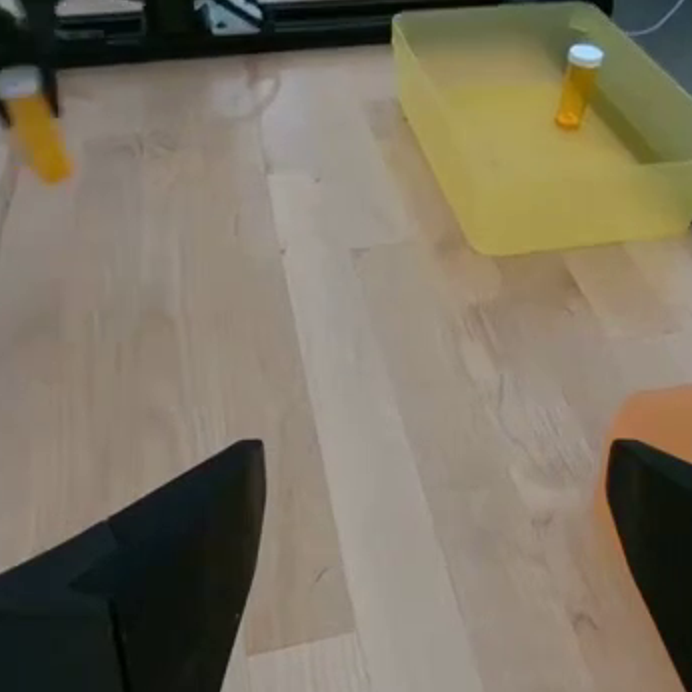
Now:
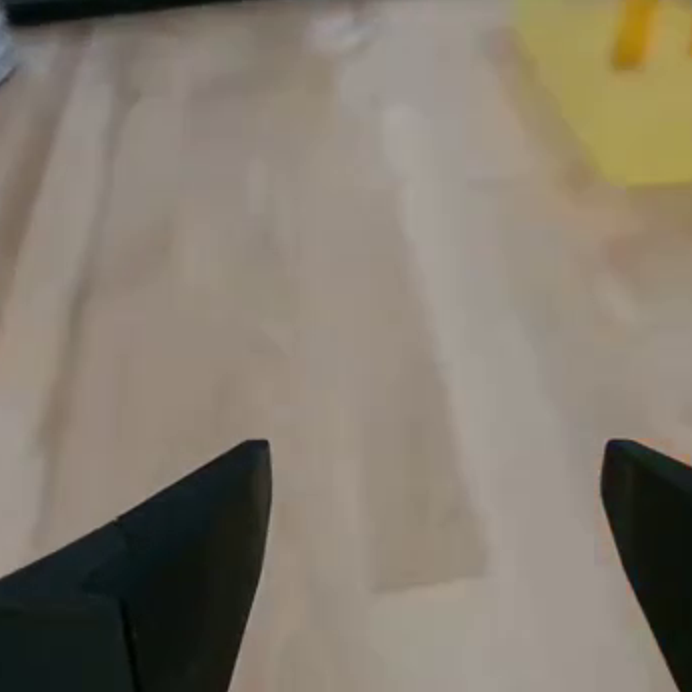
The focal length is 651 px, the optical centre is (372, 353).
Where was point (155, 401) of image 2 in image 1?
[39, 472]
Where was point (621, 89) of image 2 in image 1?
[494, 161]
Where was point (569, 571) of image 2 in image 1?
[426, 623]
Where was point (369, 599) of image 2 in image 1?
[241, 660]
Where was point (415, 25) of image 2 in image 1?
[308, 92]
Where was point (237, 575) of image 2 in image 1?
on the gripper
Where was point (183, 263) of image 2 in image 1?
[72, 330]
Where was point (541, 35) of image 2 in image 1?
[420, 110]
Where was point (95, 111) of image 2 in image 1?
out of view
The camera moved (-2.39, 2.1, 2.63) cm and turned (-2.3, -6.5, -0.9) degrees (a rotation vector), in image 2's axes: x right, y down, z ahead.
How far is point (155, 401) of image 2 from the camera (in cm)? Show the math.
In image 1: (39, 472)
Lens distortion: small
Without the rotation = (39, 472) rotated by (2.3, 6.5, 0.9) degrees = (128, 436)
Shift in y = 436 − 401 = 35 px
Pixels from centre = 436 − 353 = 83 px
Depth = (focal length × move down − pixels from centre × move ahead) / shift = (651 × 2.1 − 83 × 2.63) / 35 = (1367.1 − 218.29) / 35 = 1148.81 / 35 = 32.8 cm
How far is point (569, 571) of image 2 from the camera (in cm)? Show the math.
In image 1: (426, 623)
Lens distortion: small
Without the rotation = (426, 623) rotated by (2.3, 6.5, 0.9) degrees = (496, 598)
Shift in x = 496 − 569 = -73 px
Pixels from centre = 496 − 372 = 124 px
Depth = (focal length × move right − pixels from centre × move ahead) / shift = (651 × (-2.39) − 124 × 2.63) / (-73) = (-1555.89 − 326.12) / (-73) = -1882.01 / (-73) = 25.8 cm
